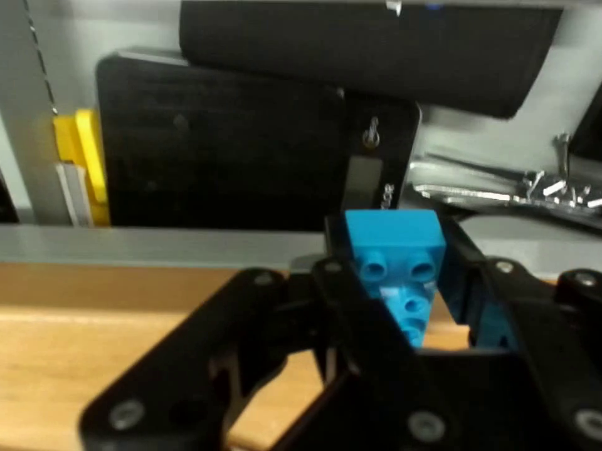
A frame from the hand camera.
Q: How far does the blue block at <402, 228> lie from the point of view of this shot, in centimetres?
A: That's 15.5cm.
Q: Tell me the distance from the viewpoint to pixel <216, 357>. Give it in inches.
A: 3.6in, roughly.
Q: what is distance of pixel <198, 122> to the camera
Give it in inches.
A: Somewhere near 10.3in.
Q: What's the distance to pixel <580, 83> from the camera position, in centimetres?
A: The depth is 26.4cm.
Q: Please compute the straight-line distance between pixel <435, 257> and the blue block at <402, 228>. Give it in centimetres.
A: It's about 1.5cm.
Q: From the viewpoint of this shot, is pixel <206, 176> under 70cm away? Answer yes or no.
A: yes
